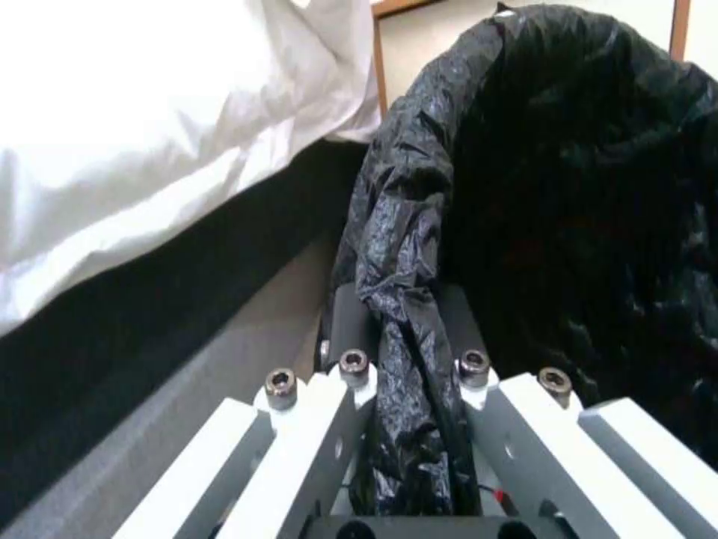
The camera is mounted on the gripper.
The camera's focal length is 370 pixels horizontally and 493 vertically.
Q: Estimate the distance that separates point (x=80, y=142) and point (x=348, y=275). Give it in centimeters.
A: Going straight from point (x=80, y=142) to point (x=348, y=275) covers 23.8 cm.
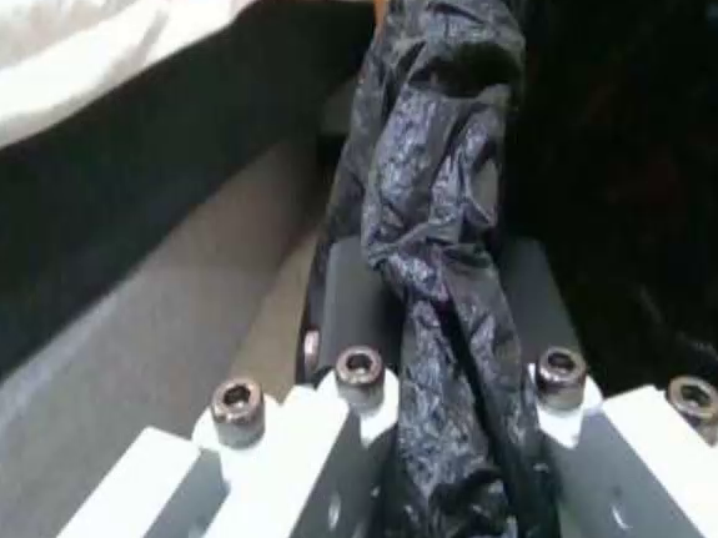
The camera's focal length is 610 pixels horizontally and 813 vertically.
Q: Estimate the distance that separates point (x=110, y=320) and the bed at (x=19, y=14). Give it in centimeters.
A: Going straight from point (x=110, y=320) to the bed at (x=19, y=14) covers 21.6 cm.
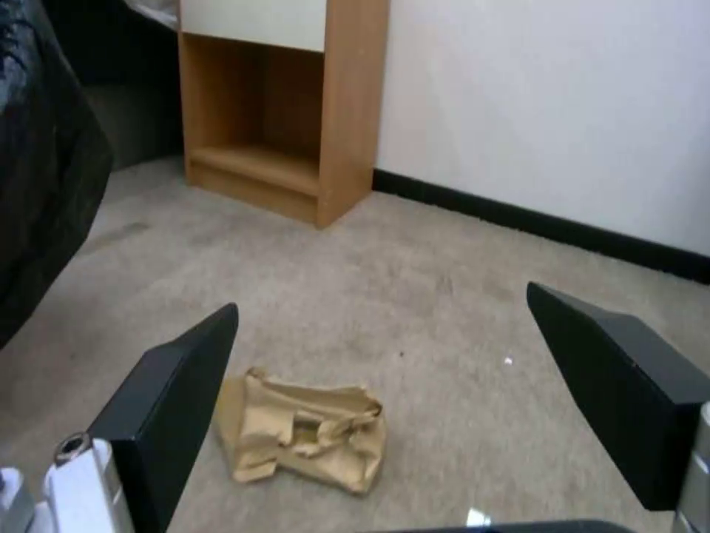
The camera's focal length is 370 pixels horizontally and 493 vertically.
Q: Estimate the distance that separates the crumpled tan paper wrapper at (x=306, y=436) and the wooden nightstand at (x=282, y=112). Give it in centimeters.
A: Going straight from the crumpled tan paper wrapper at (x=306, y=436) to the wooden nightstand at (x=282, y=112) covers 92.1 cm.
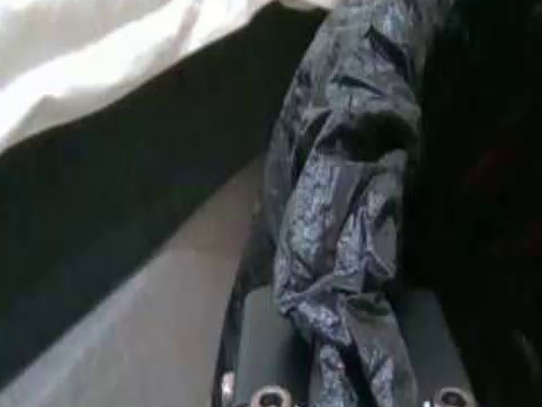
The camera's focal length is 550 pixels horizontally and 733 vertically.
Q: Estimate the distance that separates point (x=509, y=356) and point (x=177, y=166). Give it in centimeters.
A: Going straight from point (x=509, y=356) to point (x=177, y=166) covers 39.1 cm.
